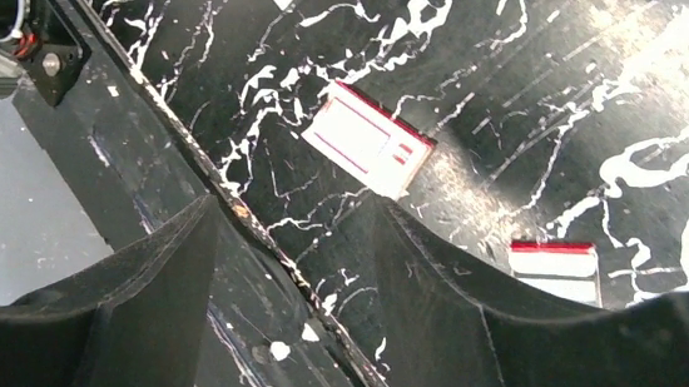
The overall length of the white-and-red box @ (371, 144) works out to 7 cm.
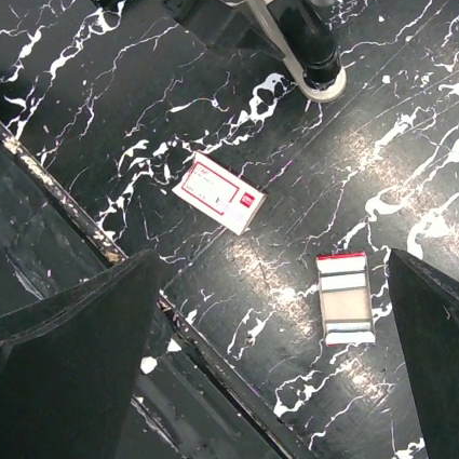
The overall length of the small box @ (345, 286) works out to 7 cm.
